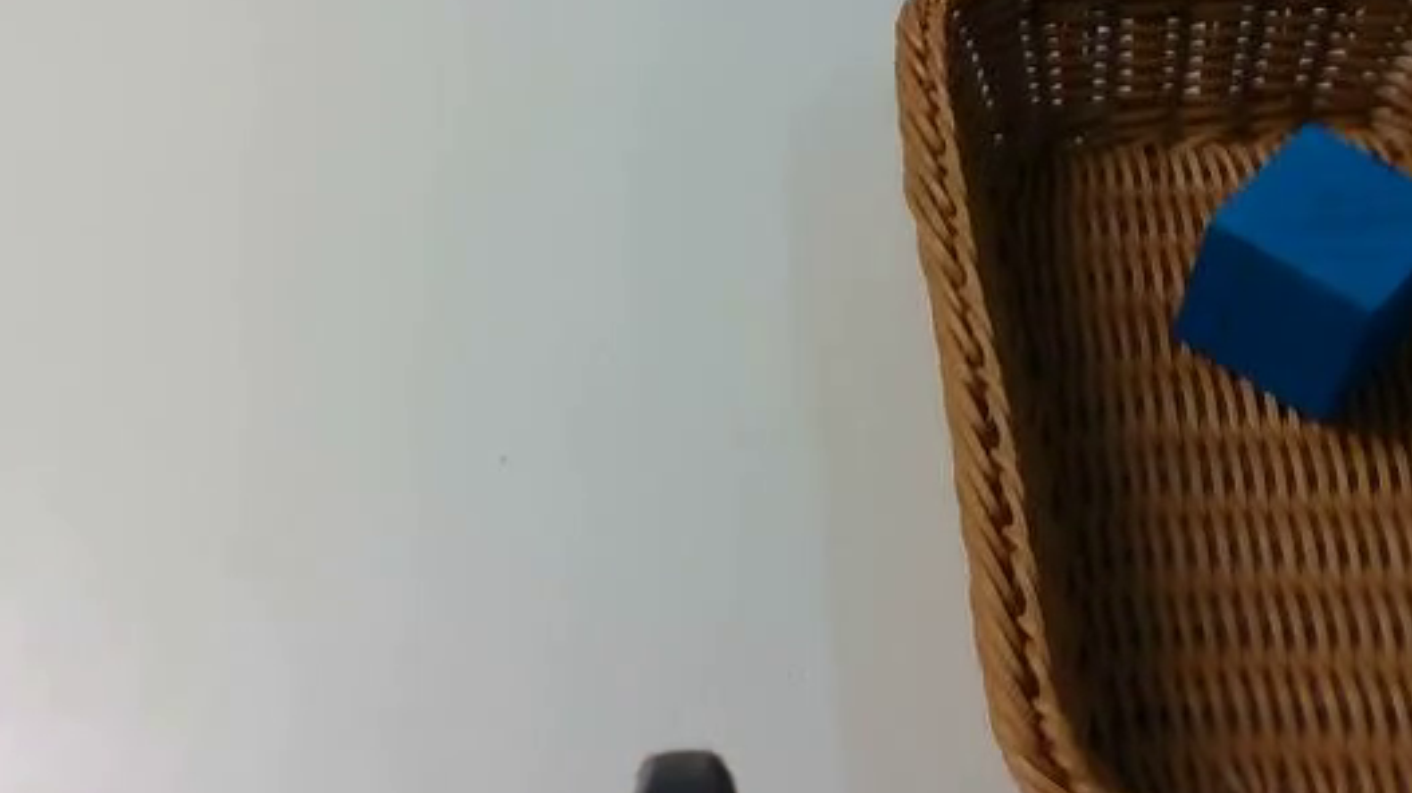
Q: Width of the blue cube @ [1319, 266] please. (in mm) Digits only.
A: 63
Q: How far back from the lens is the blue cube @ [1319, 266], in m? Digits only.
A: 0.430
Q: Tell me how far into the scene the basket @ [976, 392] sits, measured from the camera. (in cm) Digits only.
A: 41.3
